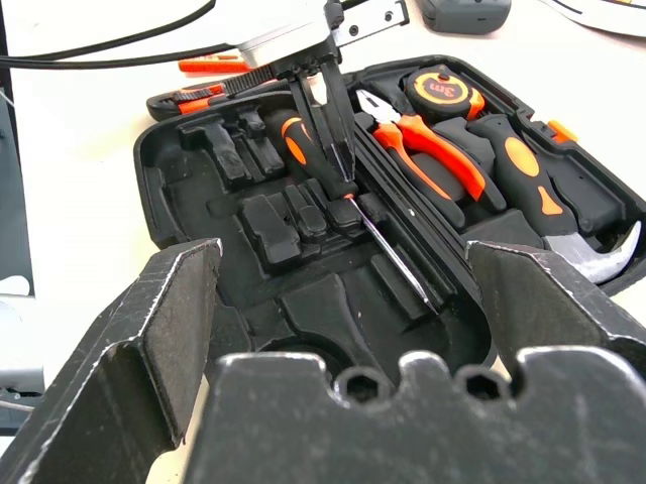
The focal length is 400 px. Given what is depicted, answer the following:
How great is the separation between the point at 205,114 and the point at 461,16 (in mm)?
307

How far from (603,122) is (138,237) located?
409 millimetres

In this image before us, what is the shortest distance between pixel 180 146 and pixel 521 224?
243mm

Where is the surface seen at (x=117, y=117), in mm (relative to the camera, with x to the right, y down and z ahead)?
(-171, -106, 338)

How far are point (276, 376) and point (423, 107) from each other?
308 mm

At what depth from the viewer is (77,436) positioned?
0.05 m

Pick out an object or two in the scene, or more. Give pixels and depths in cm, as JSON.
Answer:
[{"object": "tape measure", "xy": [442, 88], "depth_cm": 33.0}, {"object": "screwdriver", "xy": [315, 159], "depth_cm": 27.7}]

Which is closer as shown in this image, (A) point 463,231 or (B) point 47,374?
(B) point 47,374

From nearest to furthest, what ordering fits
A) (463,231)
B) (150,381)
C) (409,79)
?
(150,381), (463,231), (409,79)

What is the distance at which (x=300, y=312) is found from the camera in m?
0.21

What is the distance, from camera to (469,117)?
324 mm

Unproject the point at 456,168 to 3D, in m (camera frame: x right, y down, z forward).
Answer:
(0.096, -0.051, 0.277)

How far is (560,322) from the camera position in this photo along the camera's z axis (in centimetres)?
6.5

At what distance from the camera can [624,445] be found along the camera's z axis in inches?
1.62

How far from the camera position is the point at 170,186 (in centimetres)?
27.7

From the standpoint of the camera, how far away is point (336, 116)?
0.810 feet

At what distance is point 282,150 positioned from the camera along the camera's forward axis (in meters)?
0.29

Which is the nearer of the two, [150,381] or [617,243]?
[150,381]
